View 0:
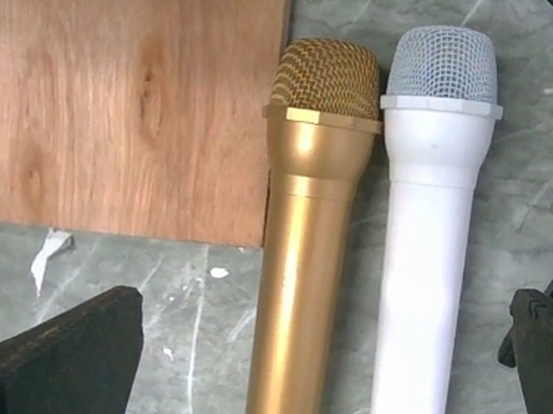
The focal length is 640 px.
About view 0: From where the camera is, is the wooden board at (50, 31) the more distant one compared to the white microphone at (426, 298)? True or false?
true
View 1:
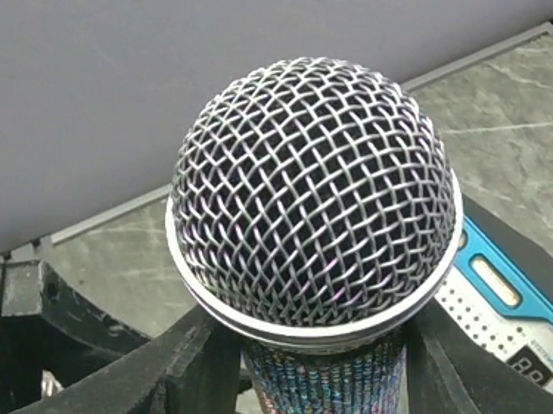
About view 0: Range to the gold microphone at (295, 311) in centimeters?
26.4 cm or so.
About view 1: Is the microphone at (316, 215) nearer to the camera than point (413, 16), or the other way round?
The microphone at (316, 215), it seems.
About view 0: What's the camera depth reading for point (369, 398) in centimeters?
Approximately 29.5 cm.
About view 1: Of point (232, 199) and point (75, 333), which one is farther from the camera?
That's point (75, 333).
